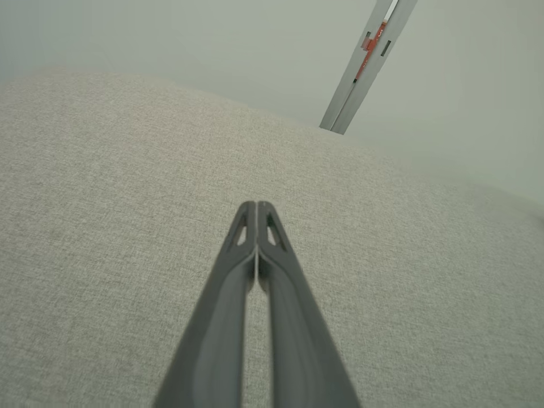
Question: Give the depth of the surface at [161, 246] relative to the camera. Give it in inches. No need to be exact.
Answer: 7 inches

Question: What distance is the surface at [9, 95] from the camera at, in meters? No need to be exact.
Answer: 0.27 meters

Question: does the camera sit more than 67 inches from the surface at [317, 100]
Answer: no

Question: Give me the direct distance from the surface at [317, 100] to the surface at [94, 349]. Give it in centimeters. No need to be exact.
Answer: 72 centimeters

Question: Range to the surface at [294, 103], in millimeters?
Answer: 729 millimeters

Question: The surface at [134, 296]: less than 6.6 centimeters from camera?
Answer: no

